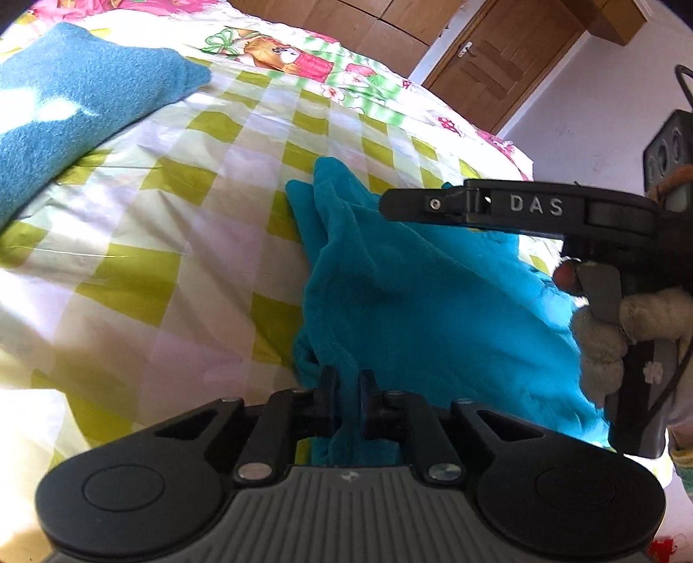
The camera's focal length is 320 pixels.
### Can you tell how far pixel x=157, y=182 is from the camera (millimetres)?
208 millimetres

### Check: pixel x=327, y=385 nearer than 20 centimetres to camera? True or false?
true

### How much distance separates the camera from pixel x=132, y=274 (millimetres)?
161 millimetres

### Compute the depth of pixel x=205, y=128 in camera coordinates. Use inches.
10.8 inches

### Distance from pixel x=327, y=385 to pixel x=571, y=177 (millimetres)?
2617 millimetres

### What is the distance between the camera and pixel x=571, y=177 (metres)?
1.874 metres

